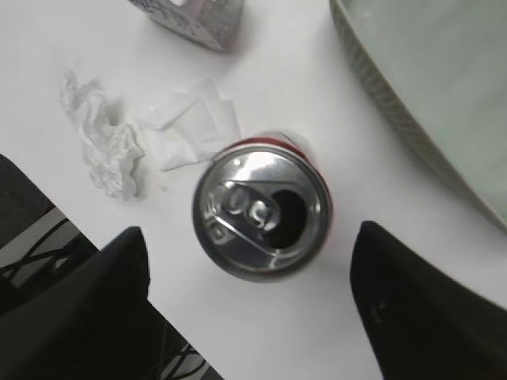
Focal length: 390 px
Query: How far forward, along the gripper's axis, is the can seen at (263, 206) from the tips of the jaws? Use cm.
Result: Something like 2.8 cm.
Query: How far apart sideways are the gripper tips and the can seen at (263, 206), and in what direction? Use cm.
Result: That's 0.5 cm to the right.
